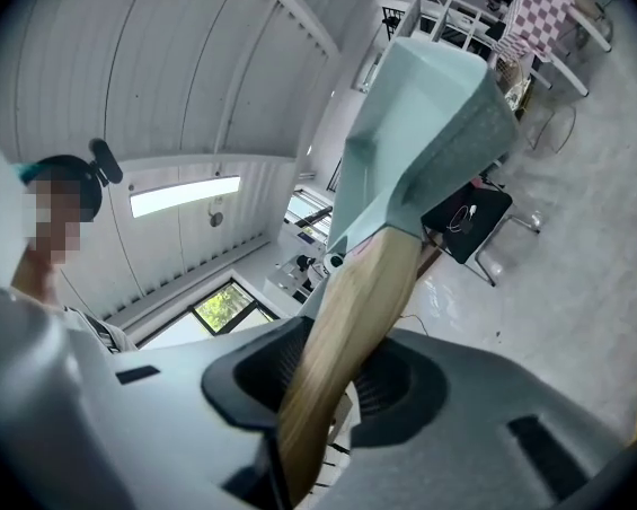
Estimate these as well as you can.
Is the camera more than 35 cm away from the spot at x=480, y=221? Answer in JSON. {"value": true}
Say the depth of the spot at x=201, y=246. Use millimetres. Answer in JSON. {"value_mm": 2406}
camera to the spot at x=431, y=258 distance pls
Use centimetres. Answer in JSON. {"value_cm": 198.8}
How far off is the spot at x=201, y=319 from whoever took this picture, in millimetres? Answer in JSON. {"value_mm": 2375}
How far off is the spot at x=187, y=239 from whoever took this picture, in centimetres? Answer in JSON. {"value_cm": 208.6}
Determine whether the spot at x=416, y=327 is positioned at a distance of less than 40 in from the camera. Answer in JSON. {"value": false}
